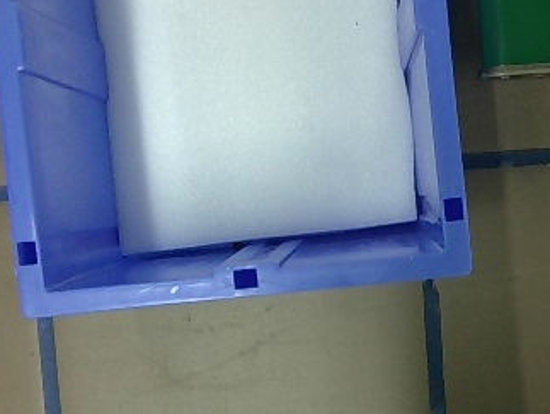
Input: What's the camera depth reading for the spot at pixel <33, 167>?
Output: about 14.4 inches
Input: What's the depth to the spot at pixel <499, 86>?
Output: about 18.4 inches
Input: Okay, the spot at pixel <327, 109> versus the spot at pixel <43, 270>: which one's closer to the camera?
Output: the spot at pixel <43, 270>
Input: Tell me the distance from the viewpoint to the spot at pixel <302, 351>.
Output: about 19.2 inches
